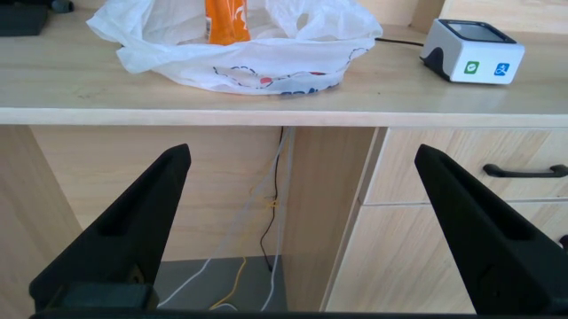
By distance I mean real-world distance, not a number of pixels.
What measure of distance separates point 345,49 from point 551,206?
46.5 cm

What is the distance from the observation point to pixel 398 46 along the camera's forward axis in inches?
20.90

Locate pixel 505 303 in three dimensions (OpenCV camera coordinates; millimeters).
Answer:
(60, 37, 78)

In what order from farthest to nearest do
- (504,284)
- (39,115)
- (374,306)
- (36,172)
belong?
(36,172) > (374,306) > (39,115) > (504,284)

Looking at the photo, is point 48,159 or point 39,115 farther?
point 48,159

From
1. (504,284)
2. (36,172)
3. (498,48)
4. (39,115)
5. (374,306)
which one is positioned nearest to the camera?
(504,284)

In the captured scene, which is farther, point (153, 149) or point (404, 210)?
point (153, 149)

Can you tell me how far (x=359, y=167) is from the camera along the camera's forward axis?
414mm

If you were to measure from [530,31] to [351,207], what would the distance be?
62.7 cm

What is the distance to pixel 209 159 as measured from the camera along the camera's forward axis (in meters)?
0.900

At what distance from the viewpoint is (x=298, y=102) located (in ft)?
1.092

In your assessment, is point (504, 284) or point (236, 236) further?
point (236, 236)

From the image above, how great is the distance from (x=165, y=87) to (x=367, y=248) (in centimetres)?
39.8

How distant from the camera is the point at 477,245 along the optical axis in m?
0.090

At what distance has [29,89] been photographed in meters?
0.322

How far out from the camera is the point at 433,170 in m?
0.119

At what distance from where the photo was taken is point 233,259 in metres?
1.194

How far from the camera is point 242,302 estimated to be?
1092 millimetres

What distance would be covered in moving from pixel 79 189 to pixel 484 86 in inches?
43.89

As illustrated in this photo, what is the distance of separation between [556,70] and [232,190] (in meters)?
0.840

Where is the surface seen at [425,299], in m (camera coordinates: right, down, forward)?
(0.314, 0.294, 0.635)

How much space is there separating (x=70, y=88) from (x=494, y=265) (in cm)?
40.9

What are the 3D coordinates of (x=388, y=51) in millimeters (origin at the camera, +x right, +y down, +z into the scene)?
(181, -198, 495)
